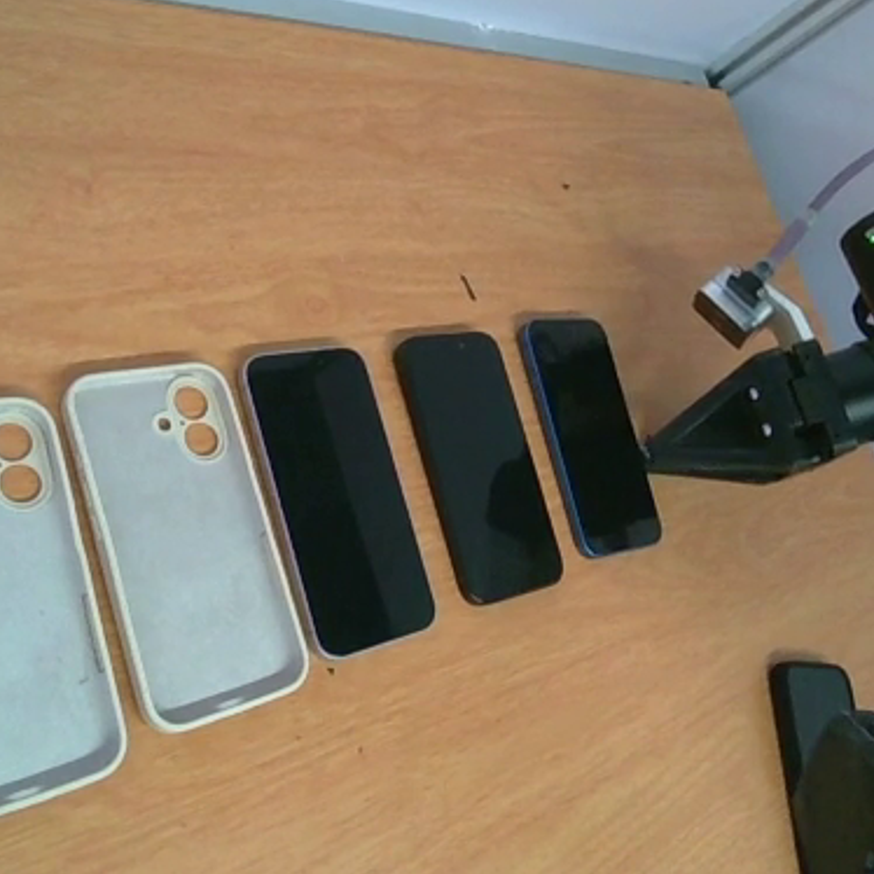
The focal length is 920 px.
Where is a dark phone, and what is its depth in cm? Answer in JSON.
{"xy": [351, 531], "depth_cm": 43.3}
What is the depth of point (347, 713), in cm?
41.0
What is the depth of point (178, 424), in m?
0.405
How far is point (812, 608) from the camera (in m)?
0.629
